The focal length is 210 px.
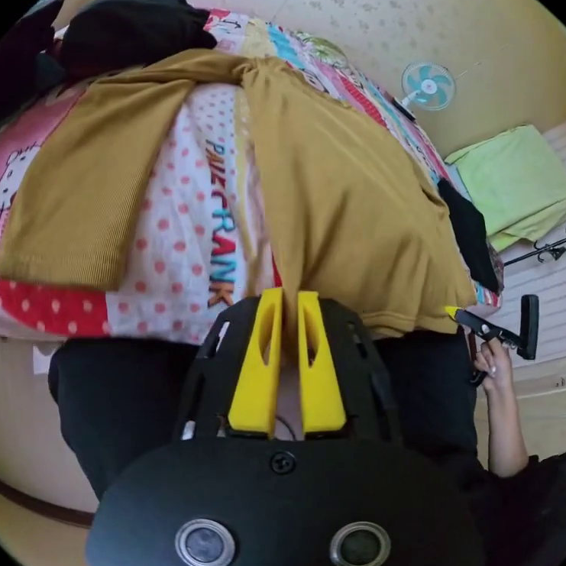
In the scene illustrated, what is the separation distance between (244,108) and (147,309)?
0.933 feet

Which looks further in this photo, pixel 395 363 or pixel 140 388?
pixel 395 363

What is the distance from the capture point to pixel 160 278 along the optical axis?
14.1cm

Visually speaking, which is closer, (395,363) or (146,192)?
(146,192)

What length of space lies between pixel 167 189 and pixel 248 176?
0.077m

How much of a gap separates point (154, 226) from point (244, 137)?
0.156 metres

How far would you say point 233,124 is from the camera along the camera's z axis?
0.215 metres

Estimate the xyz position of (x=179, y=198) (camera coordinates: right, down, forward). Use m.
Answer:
(-0.080, -0.066, 0.150)

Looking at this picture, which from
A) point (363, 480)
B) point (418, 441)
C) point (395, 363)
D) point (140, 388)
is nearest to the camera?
point (363, 480)

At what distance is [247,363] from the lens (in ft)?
0.256

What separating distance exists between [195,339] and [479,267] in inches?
33.13

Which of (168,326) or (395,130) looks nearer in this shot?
(168,326)

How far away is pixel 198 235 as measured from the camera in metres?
0.153

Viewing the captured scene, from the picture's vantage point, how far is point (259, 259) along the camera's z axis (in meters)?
0.173

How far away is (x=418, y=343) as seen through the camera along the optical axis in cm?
39.9

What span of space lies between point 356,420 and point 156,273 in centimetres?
14.8

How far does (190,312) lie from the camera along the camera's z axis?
6.18 inches

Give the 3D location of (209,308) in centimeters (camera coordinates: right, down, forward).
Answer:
(-5.7, 2.0, 16.2)

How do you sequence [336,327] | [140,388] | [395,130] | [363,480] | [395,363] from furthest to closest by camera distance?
[395,130] → [395,363] → [140,388] → [336,327] → [363,480]

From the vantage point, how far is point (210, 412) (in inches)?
2.41

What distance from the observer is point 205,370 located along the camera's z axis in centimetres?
7.5

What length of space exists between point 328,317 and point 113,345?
0.515 ft

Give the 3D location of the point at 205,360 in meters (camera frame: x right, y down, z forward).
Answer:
(-0.031, 0.030, 0.079)
